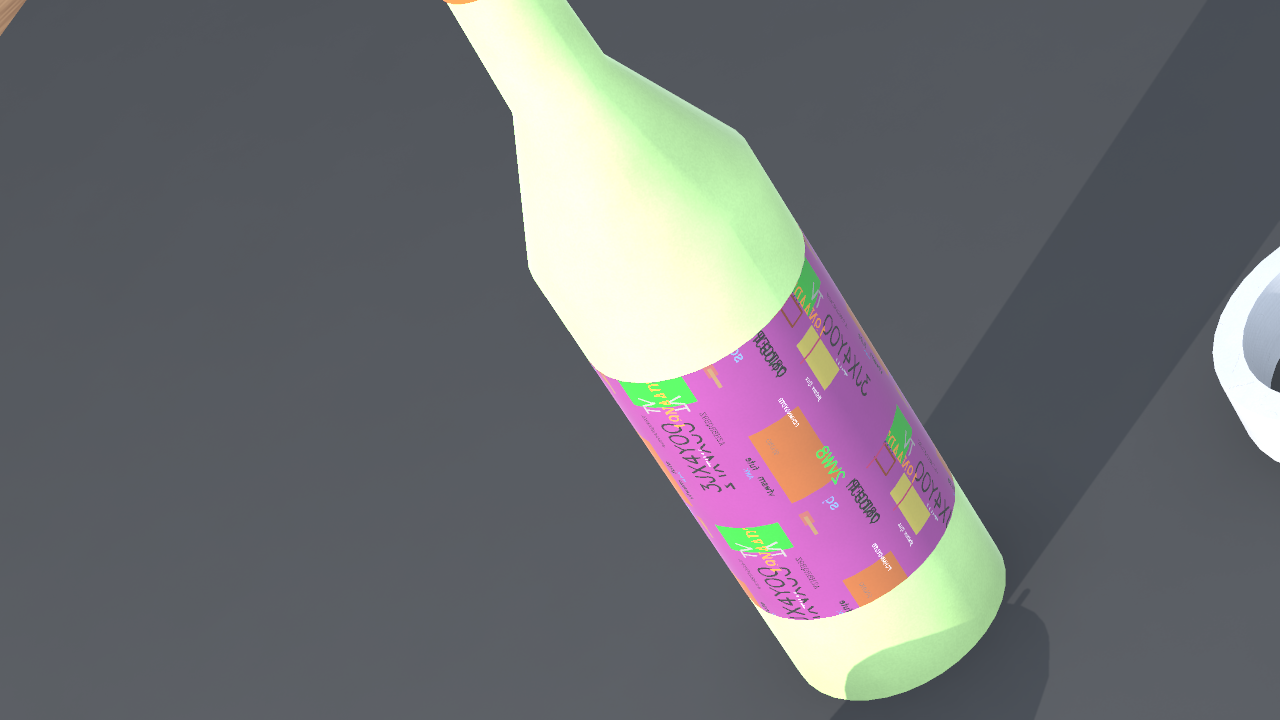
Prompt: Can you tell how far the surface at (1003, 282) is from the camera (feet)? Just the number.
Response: 4.8

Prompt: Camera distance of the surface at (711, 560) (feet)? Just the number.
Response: 4.7

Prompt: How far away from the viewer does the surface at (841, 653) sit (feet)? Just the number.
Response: 4.4

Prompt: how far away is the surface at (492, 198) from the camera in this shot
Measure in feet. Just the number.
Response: 5.4

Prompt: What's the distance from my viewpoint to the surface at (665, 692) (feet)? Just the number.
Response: 4.6

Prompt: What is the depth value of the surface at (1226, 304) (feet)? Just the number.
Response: 4.6

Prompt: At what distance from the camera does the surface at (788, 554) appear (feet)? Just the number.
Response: 4.3

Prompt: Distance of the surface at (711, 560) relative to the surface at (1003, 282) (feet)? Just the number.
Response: 0.5

